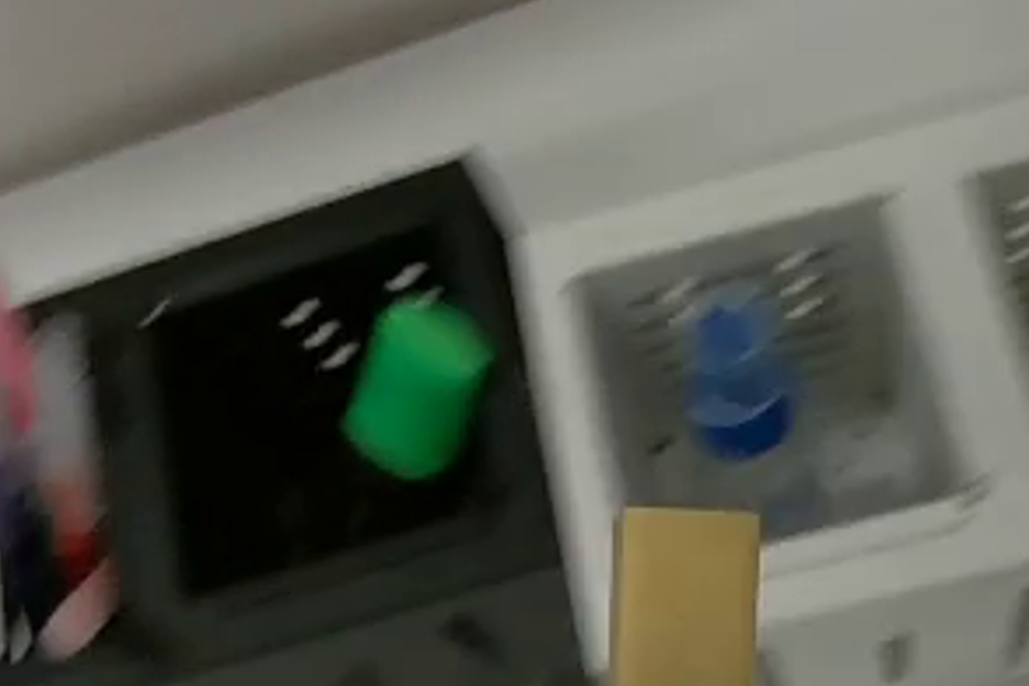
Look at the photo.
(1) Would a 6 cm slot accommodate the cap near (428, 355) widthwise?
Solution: yes
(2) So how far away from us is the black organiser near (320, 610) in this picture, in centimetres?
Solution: Roughly 30.0 cm from the viewpoint.
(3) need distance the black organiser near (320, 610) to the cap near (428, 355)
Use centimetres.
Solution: Looks like 6.0 cm.
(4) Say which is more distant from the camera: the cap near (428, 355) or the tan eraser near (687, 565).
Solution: That would be the cap.
